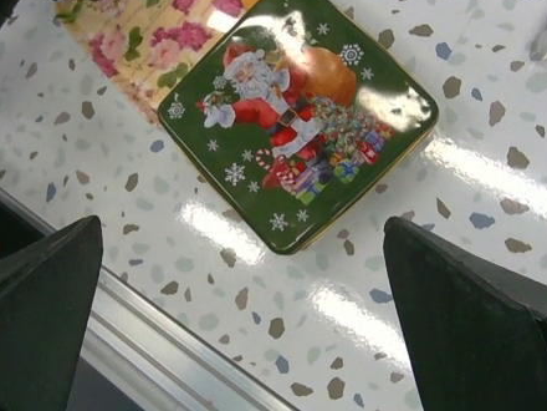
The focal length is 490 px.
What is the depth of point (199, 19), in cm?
48.9
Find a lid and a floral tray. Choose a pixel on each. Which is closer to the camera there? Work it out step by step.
Lid: pixel (298, 111), depth ≈ 38.3 cm
Floral tray: pixel (165, 6), depth ≈ 50.3 cm
Depths: 38.3 < 50.3
Closer to the camera: lid
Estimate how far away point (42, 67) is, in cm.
55.3
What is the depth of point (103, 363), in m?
0.487
